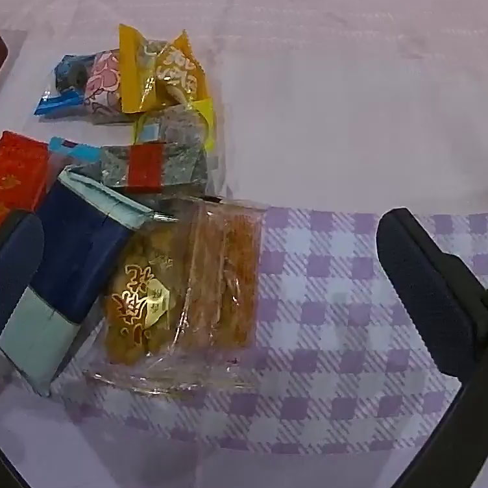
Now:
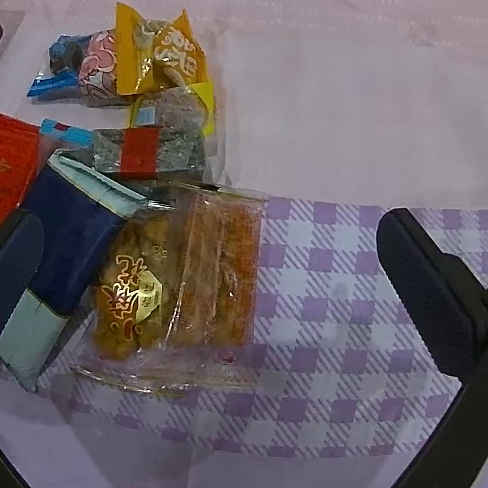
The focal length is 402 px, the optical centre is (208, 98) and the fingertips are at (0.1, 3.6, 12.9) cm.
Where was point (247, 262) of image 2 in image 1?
[249, 269]
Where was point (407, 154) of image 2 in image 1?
[400, 163]
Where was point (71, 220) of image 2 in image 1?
[80, 233]
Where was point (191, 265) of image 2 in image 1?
[196, 272]
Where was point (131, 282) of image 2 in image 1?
[140, 290]
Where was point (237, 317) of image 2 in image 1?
[240, 321]
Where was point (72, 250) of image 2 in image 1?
[81, 260]
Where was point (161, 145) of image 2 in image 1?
[165, 160]
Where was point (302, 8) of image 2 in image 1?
[295, 24]
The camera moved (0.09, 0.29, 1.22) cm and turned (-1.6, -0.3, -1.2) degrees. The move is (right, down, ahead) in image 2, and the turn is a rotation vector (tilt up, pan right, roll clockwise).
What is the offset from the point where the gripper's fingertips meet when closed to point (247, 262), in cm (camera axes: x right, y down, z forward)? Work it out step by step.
Match in image 1: (249, 269)
Lens distortion: too large to triangulate
Estimated depth ≈ 17.9 cm
Right of the camera ≈ 1.9 cm
Down from the camera ≈ 7.8 cm
Offset = (right, down, depth) - fingertips = (1.9, 7.8, 17.9) - (0.1, 3.6, 12.9) = (1.8, 4.2, 5.0) cm
Is that point where the fingertips would close? no
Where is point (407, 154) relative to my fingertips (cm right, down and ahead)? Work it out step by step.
Match in image 1: (400, 163)
Lens distortion: too large to triangulate
Estimated depth ≈ 21.3 cm
Right of the camera ≈ 11.6 cm
Down from the camera ≈ 3.2 cm
Offset = (right, down, depth) - fingertips = (11.6, 3.2, 21.3) - (0.1, 3.6, 12.9) = (11.5, -0.4, 8.4) cm
Is that point where the fingertips would close? no
